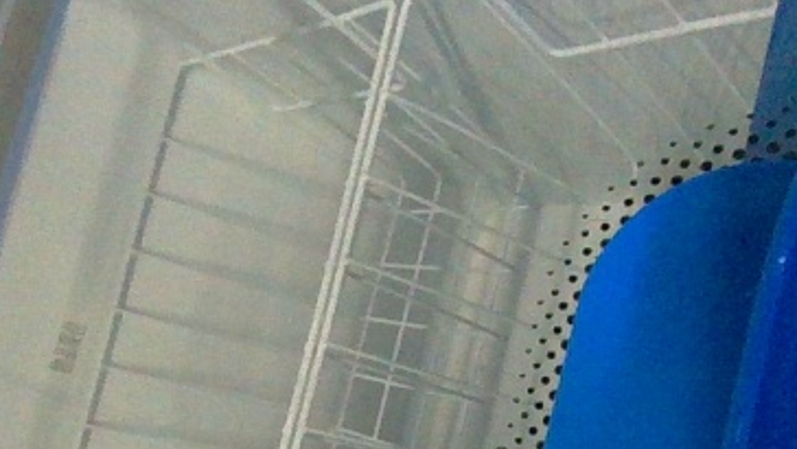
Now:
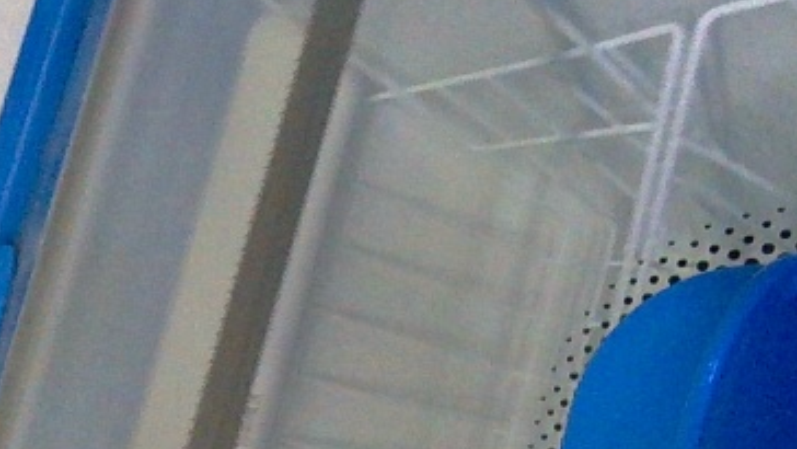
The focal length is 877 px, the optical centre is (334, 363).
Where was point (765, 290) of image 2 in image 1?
moved
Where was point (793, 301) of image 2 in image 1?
moved
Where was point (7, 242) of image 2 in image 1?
out of view
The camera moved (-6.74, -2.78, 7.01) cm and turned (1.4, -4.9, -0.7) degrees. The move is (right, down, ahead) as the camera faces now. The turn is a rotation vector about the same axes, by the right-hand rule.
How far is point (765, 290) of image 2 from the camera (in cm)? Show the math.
In image 1: it moved, so can't triangulate
Depth by eye ~ 9.6 cm
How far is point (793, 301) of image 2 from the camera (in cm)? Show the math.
In image 1: it moved, so can't triangulate
Depth by eye ~ 9.8 cm
